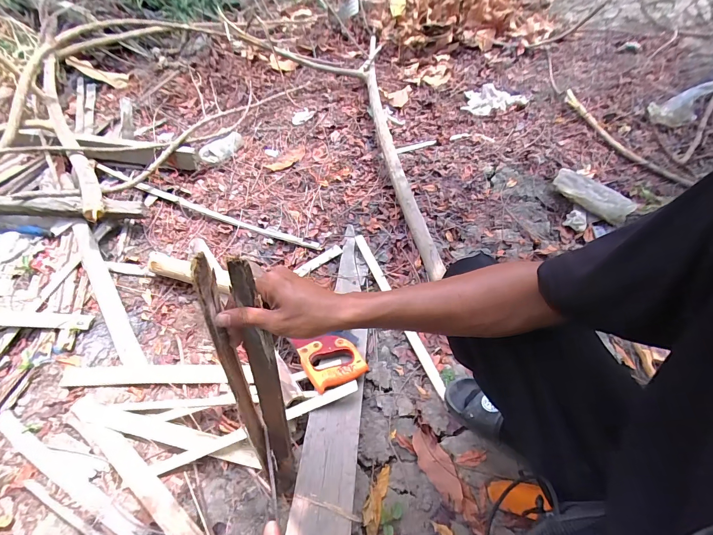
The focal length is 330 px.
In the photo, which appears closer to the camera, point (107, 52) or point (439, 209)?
point (439, 209)

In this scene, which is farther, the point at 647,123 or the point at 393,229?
the point at 647,123

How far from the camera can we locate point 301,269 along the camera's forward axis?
3.059ft

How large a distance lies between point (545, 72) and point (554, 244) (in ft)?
3.69

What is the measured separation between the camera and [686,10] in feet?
5.74

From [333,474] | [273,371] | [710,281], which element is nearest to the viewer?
[710,281]

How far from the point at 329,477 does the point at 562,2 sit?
105.12 inches

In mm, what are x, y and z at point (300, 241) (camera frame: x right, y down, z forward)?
(-168, -79, 1004)

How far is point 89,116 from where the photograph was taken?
1570mm

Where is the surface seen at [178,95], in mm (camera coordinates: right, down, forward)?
(-956, -924, 1788)

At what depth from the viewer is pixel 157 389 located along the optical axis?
2.492 feet

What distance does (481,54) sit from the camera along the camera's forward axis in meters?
1.71

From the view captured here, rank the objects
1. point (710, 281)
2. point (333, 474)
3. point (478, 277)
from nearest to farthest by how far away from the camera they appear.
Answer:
point (710, 281)
point (478, 277)
point (333, 474)

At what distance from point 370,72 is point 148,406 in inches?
60.66

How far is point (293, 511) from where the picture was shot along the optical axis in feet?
1.75

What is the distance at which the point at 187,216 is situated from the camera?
46.13 inches

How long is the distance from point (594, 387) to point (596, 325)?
149 millimetres

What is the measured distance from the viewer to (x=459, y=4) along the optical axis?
5.468 ft

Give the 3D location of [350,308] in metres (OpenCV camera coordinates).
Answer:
(-0.006, 0.041, 0.336)

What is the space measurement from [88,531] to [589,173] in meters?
1.66

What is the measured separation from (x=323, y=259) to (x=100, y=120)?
145.3 cm

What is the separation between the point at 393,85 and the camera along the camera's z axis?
161.0 cm

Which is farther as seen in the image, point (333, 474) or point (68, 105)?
point (68, 105)
